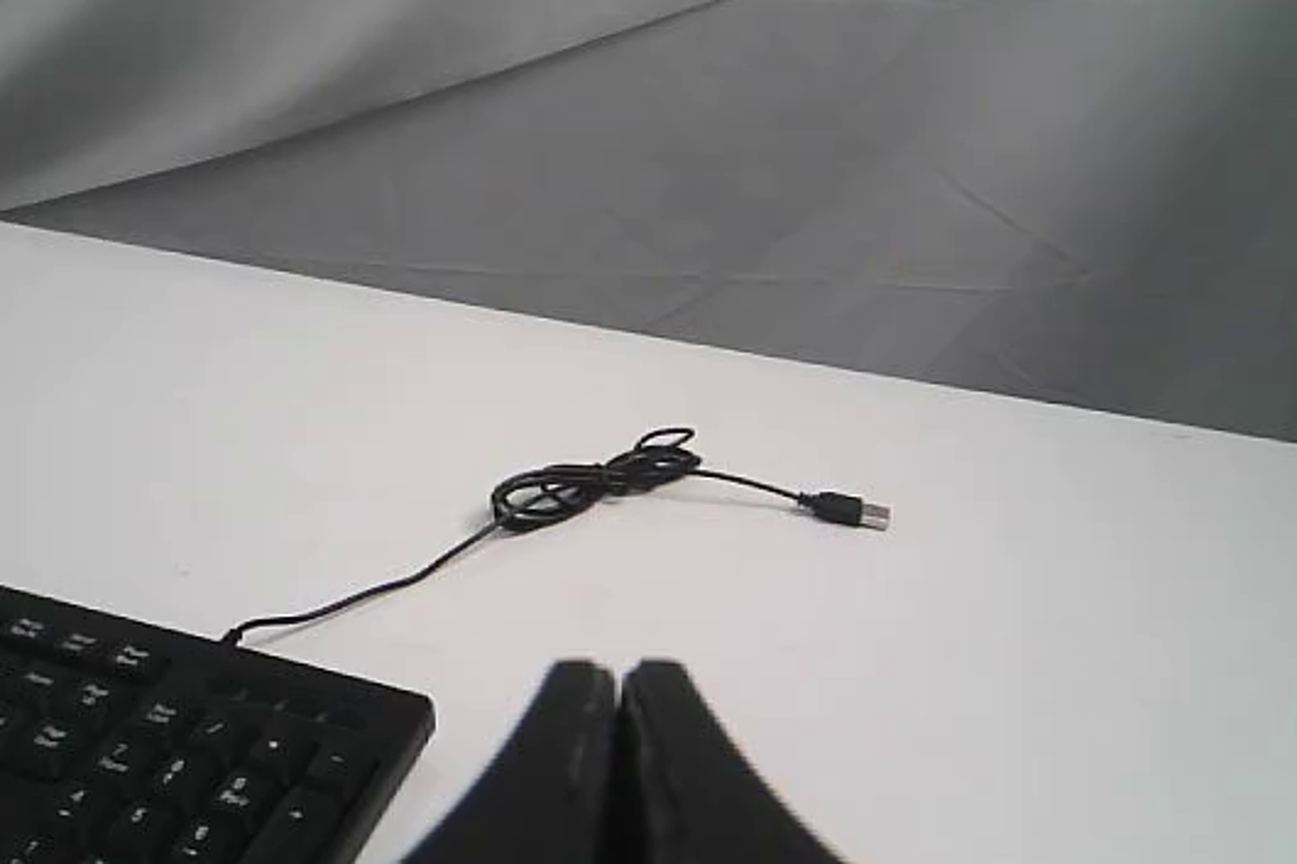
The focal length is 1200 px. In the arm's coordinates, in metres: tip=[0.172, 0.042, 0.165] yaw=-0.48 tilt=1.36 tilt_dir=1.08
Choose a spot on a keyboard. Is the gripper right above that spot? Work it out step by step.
Keyboard: pixel (55, 804)
Spot straight below the gripper: below the image
Error right in the image ≈ -0.136 m
Error up in the image ≈ 0.149 m
Image right, in the arm's axes = (cos(yaw), sin(yaw)) = (cos(-0.48), sin(-0.48)) = (0.887, -0.462)
Image up, in the arm's axes = (-sin(yaw), cos(yaw)) = (0.462, 0.887)
Move = error right × image right + error up × image up = -0.136 × (0.887, -0.462) + 0.149 × (0.462, 0.887) = (-0.052, 0.195) m
Goal = tip + move = (0.172, 0.042) + (-0.052, 0.195) = (0.120, 0.237) m
Length of the move = √((-0.052)² + 0.195²) = 0.202 m
Lined up (within 0.02 m)? 0.202 ≥ 0.02, so no
